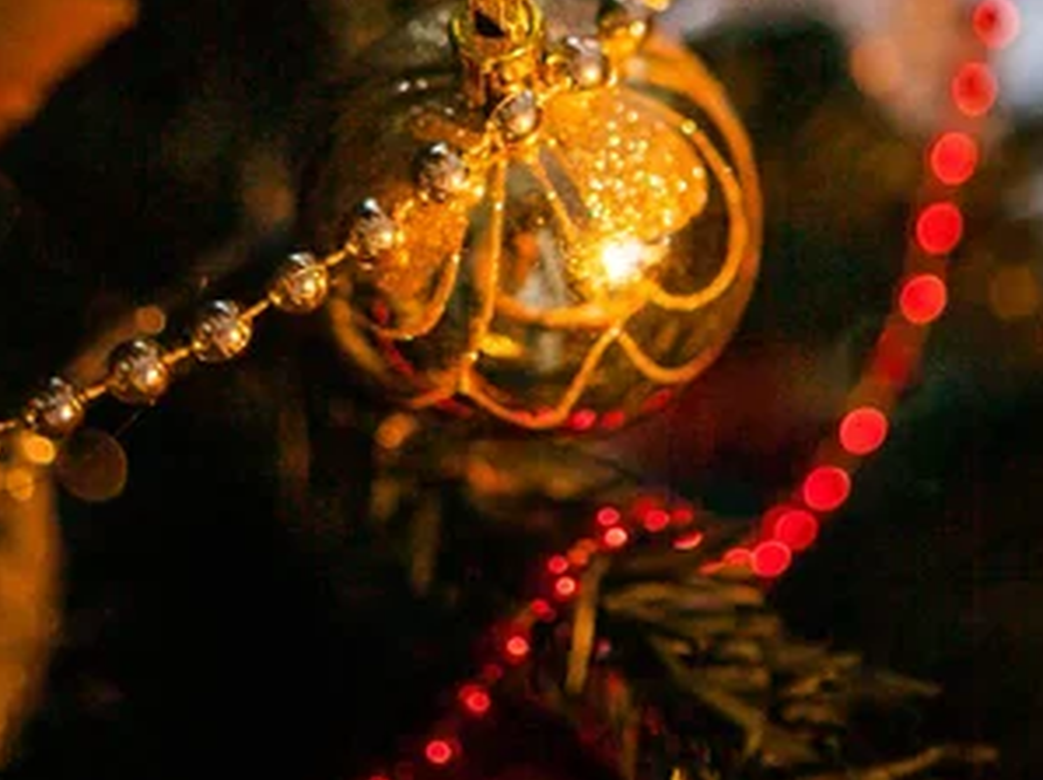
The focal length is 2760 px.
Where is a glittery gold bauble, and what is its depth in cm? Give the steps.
Position in the image: (544, 236)
Opposite edges: (313, 211), (757, 246)
Size in pixels = √((757 − 313)² + (246 − 211)²) = 445 px
Real size ≈ 6.7 cm
Distance = focal length × real size / size in pixels = 2760 × 6.7 / 445 = 41.6 cm
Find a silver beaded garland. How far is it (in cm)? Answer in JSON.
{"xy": [428, 162], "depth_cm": 39.8}
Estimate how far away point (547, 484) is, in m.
0.46
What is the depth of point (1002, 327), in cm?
55.3
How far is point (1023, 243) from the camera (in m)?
0.56
